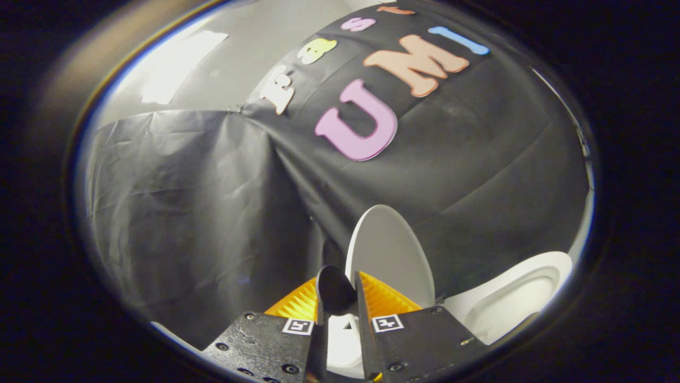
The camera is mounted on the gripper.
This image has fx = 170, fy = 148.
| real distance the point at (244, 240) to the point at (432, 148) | 664 mm |
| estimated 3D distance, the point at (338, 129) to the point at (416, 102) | 317 mm |
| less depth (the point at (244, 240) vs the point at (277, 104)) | the point at (244, 240) |
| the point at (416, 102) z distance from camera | 466 mm |
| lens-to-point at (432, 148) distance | 488 mm |
